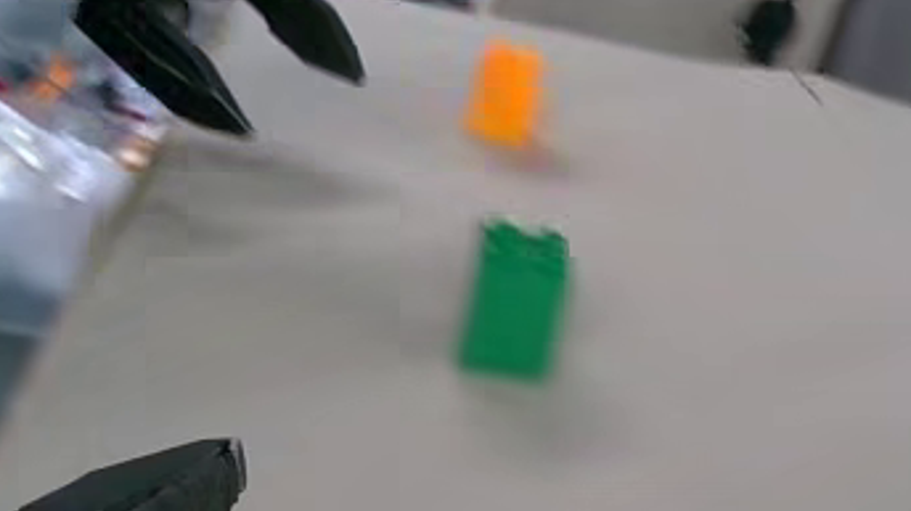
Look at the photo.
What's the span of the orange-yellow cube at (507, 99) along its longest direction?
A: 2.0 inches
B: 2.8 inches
A
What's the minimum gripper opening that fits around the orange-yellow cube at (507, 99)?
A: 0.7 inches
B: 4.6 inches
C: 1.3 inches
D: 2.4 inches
C
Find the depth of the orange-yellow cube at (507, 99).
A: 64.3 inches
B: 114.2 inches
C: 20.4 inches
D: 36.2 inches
C
